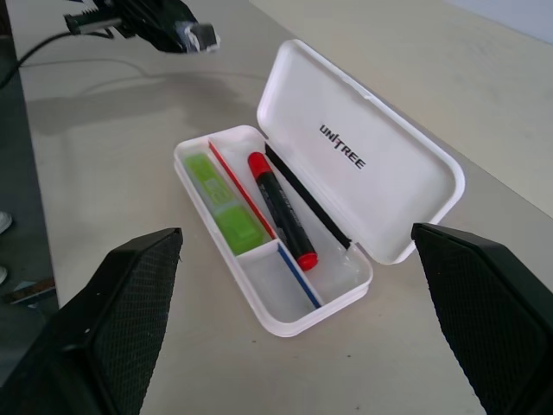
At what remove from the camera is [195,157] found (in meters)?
0.30

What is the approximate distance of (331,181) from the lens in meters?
0.28

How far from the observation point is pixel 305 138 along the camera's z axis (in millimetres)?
300

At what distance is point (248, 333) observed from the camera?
22.3 cm

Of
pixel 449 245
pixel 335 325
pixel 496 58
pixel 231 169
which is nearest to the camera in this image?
pixel 449 245

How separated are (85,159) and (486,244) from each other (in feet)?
1.10

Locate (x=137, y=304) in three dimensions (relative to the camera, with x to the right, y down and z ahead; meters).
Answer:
(-0.028, 0.021, 0.071)

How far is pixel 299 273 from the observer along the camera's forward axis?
0.24 meters

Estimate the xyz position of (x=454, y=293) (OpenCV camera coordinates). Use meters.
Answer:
(0.043, 0.021, 0.080)

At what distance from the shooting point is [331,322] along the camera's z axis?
9.09 inches

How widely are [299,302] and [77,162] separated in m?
0.24

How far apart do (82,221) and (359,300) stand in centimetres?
22.5

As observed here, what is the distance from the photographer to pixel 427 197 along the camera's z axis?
0.22 m

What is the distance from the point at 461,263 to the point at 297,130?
0.797ft

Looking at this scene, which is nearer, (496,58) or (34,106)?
(34,106)

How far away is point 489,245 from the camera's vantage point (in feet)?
0.25

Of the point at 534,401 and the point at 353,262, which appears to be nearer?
the point at 534,401

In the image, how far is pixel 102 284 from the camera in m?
0.07

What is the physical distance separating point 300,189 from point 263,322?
12.2 cm

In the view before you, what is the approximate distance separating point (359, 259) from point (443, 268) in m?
0.18

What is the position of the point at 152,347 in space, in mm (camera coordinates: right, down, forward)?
(-27, 32, 77)

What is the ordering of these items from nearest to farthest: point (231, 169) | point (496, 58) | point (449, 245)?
1. point (449, 245)
2. point (231, 169)
3. point (496, 58)

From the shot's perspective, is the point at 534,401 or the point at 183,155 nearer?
the point at 534,401
